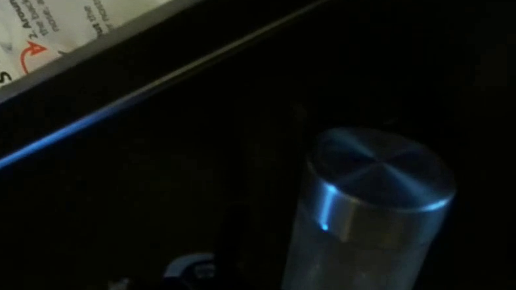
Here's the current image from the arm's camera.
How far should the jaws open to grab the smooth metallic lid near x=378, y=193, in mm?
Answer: 40 millimeters
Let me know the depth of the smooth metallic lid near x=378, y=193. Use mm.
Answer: 128 millimeters
